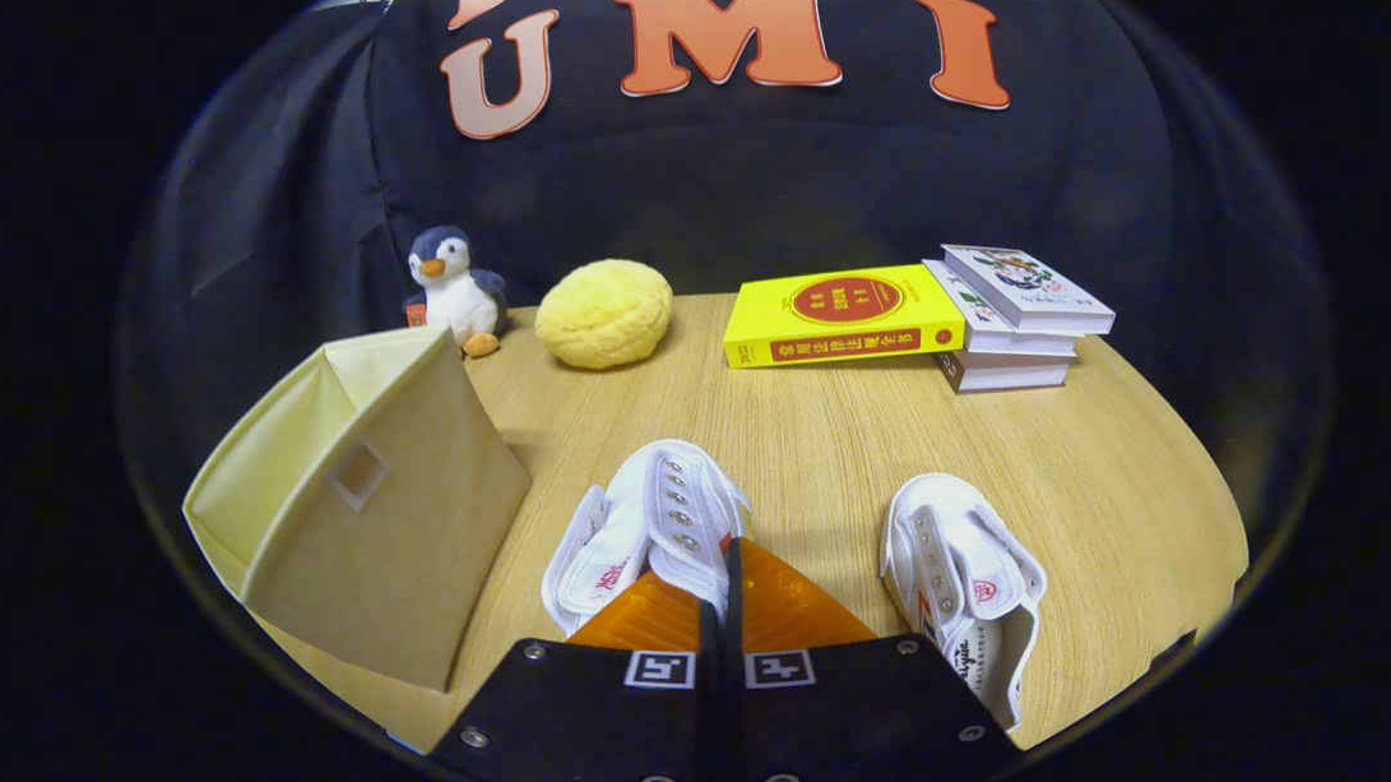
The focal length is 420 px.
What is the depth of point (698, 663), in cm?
6.4
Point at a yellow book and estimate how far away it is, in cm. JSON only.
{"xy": [840, 314], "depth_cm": 46.5}
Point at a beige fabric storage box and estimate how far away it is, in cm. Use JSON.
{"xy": [386, 533], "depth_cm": 16.1}
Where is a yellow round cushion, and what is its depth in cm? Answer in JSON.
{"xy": [604, 313], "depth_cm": 45.4}
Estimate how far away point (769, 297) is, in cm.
54.9
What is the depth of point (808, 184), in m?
0.62
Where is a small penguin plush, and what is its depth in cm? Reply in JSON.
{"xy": [455, 290], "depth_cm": 52.0}
